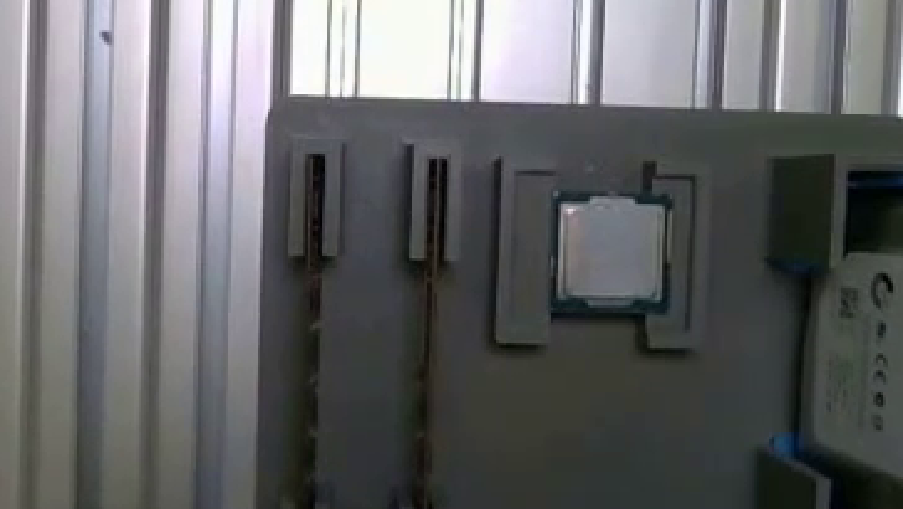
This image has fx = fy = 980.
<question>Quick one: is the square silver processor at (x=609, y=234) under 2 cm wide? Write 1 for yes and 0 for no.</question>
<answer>0</answer>
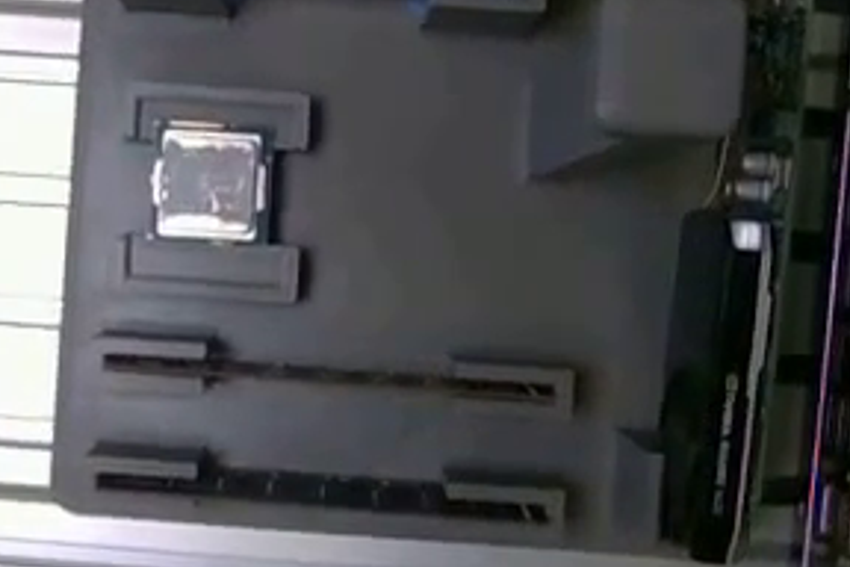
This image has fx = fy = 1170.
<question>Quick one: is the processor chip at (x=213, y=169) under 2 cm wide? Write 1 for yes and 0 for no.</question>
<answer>0</answer>
